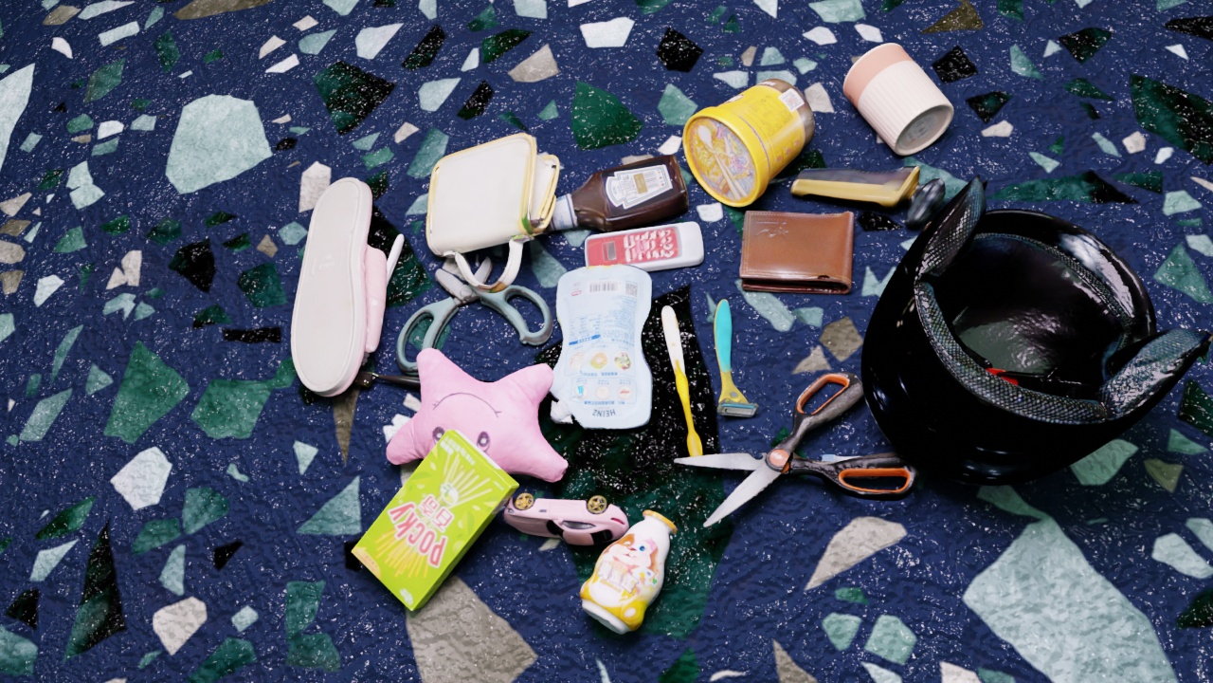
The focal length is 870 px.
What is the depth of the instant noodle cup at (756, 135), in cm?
100.3
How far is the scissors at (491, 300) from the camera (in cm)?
98.2
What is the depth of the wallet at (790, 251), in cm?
96.6
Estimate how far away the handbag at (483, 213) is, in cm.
99.8
